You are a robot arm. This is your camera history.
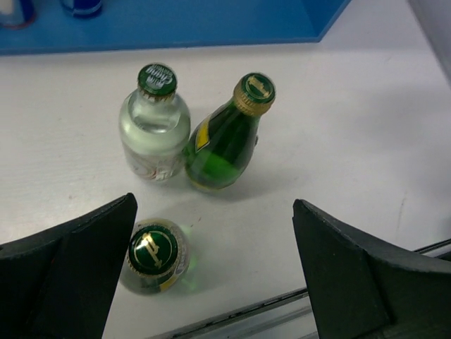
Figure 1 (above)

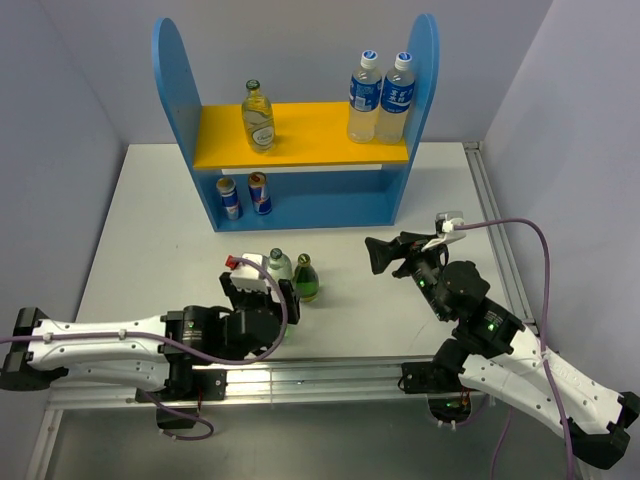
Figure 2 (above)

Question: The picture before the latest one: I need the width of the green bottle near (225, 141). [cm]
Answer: Something like 5.1 cm.

